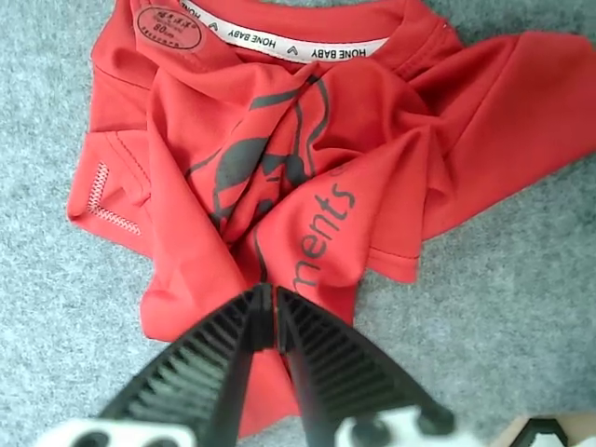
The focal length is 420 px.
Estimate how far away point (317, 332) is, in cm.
10.9
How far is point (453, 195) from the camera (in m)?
0.177
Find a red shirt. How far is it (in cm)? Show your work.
Pixel: (280, 168)
Opposite edges: (77, 170), (555, 170)
Apparent span = 555 - 77 = 478 px
Real span ≈ 24.3 cm
Depth = focal length · real span / apparent span = 420 · 24.3 / 478 = 21.4 cm
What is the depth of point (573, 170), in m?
0.200
